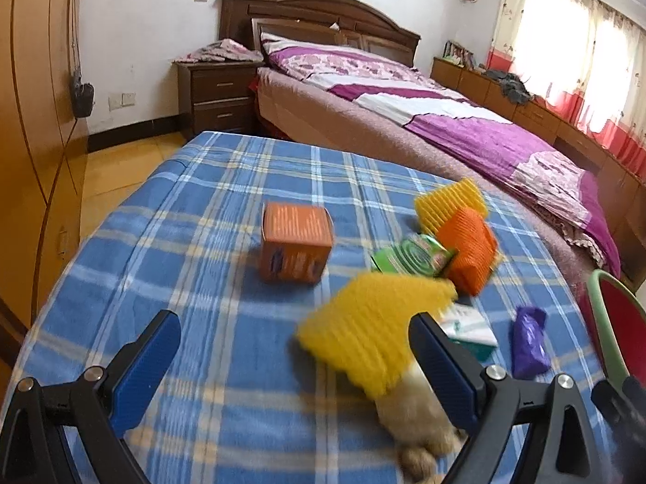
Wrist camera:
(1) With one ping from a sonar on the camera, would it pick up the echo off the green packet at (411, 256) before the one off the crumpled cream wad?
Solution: No.
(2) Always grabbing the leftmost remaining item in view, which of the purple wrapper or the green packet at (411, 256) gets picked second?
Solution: The purple wrapper.
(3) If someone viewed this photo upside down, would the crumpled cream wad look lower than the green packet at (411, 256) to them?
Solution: No.
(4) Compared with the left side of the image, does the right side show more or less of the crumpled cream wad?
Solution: More.
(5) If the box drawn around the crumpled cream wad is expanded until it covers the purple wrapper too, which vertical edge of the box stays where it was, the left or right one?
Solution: Left.
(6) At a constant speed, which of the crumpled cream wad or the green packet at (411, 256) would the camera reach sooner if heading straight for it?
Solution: The crumpled cream wad.
